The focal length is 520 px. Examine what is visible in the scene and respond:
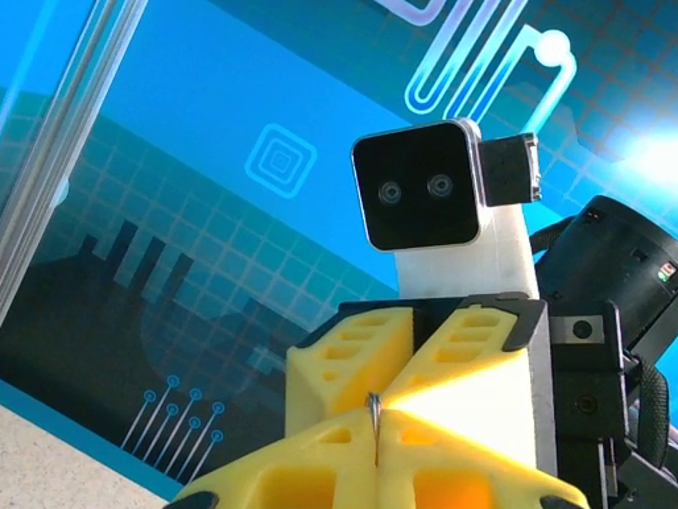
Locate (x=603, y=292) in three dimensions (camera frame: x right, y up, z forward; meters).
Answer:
(0.111, -0.016, 0.209)

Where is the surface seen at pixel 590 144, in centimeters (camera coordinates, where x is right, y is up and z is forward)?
(30.1, 13.2, 59.4)

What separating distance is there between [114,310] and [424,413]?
0.711 meters

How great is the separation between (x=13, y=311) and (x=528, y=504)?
2.752 ft

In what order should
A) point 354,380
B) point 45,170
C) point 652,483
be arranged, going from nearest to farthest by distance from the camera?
point 354,380
point 652,483
point 45,170

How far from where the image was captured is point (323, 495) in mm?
72

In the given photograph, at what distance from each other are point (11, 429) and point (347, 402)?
0.749 metres

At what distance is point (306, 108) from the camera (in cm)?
63.4

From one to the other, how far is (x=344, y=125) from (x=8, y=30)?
362 millimetres

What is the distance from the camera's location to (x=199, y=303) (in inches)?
27.89

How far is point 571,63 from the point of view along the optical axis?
57.8 centimetres

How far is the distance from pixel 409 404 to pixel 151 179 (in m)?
0.651

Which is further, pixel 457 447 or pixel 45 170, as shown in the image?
pixel 45 170

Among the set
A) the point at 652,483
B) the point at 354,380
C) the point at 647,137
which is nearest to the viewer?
the point at 354,380

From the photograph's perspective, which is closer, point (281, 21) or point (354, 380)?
point (354, 380)

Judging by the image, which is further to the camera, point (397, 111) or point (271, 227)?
point (271, 227)

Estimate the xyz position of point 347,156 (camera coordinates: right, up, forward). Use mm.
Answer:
(11, 122, 639)

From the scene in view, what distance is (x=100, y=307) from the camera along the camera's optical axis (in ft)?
2.391

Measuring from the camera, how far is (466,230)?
17.1 cm

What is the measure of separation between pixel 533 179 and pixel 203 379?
650mm

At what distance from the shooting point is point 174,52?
2.104ft

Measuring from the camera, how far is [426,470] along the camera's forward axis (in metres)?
0.070

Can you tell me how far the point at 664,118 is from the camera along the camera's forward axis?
576 mm
